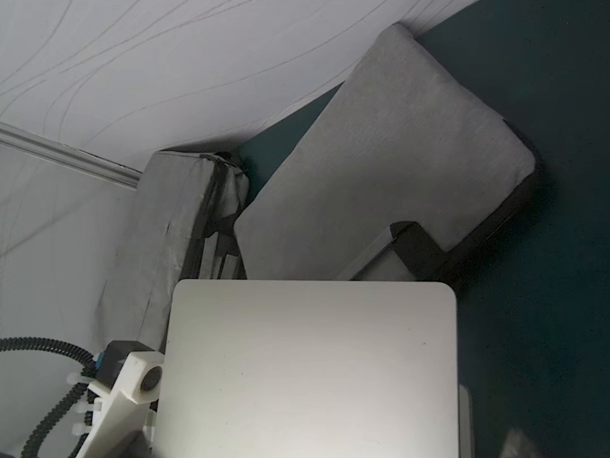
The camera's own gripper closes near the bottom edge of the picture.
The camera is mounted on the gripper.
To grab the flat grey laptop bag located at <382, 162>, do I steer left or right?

right

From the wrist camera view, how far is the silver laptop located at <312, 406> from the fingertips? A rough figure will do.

14 centimeters

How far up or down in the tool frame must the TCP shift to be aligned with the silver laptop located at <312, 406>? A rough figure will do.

down 10 centimeters

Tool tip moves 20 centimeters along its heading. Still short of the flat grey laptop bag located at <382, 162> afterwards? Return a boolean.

true

